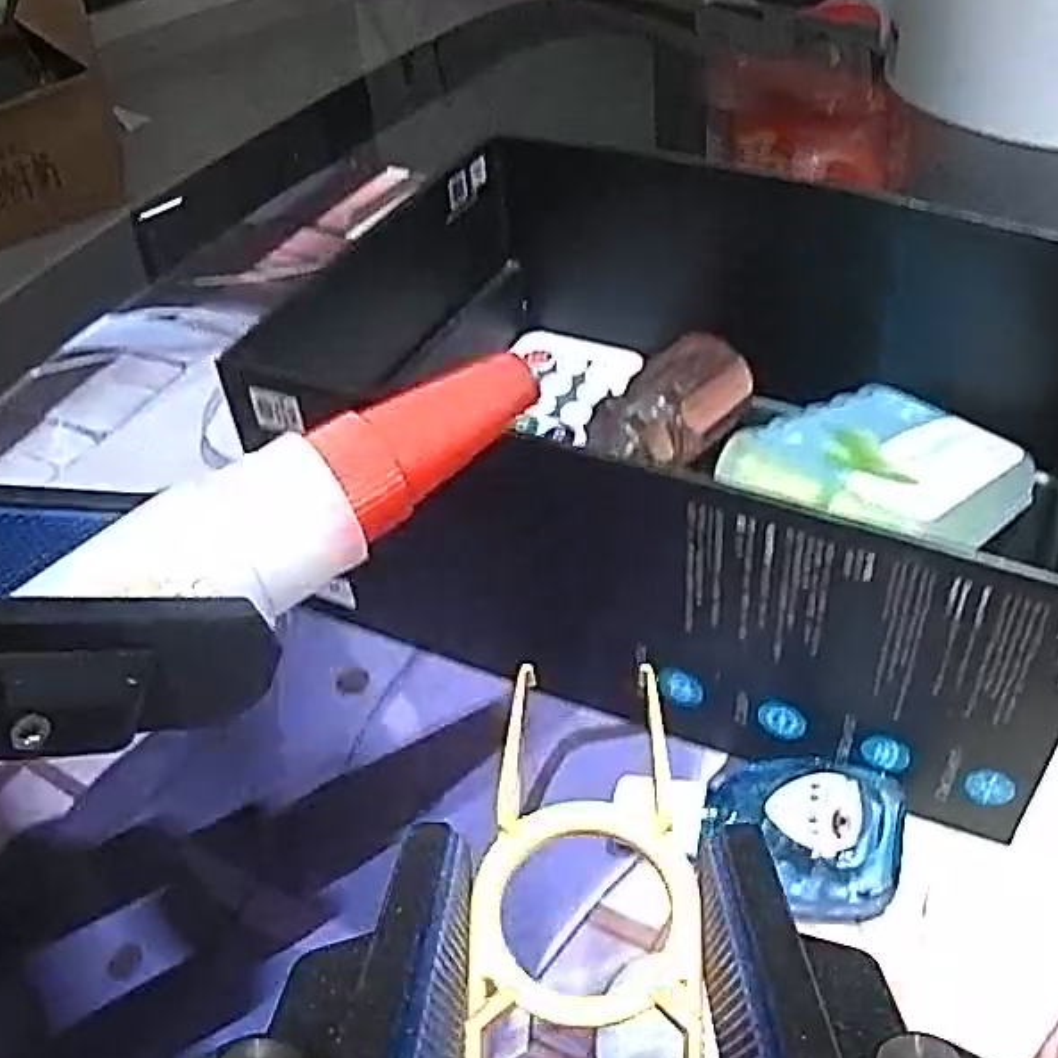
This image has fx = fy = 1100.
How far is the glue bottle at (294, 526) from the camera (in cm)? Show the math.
True size ≈ 2.2 cm
Endpoints: (260, 450), (324, 590)
Size in pixels = √((324 − 260)² + (590 − 450)²) = 154 px
Distance from the camera = focal length × true size / size in pixels = 1100 × 2.2 / 154 = 15.7 cm
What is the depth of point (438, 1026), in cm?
9.5
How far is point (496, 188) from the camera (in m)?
0.290
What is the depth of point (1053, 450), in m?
0.268
